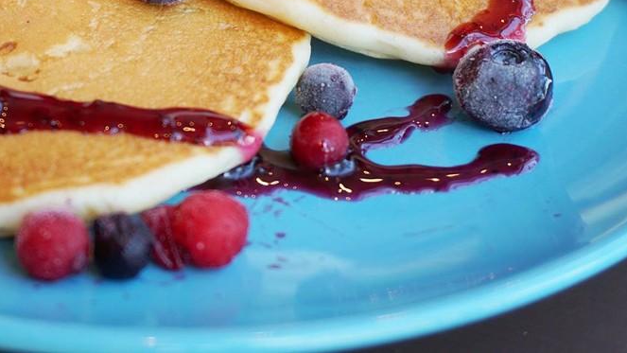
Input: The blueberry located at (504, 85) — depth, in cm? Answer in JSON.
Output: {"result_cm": 30.0}
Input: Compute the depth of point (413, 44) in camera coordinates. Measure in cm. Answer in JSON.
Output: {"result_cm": 31.5}
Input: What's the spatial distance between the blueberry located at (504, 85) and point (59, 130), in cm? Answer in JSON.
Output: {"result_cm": 7.8}
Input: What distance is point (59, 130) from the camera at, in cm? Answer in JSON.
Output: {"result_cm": 28.6}
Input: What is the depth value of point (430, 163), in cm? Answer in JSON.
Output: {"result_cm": 29.7}
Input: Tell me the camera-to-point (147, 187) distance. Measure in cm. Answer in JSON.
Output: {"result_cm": 27.8}
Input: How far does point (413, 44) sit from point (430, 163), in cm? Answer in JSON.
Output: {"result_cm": 2.7}
